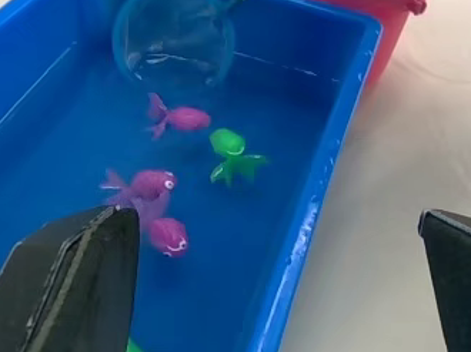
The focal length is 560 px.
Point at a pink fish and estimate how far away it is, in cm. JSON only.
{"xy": [181, 117], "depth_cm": 34.4}
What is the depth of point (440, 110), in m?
0.437
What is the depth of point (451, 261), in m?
0.088
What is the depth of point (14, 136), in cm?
32.2
